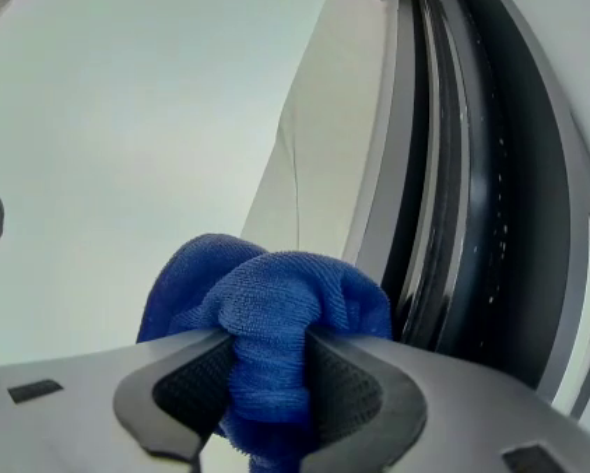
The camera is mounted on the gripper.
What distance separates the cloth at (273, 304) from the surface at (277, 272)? 0.6 inches
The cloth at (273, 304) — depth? 3.7 inches
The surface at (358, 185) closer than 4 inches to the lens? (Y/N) N
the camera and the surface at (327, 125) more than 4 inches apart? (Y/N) Y
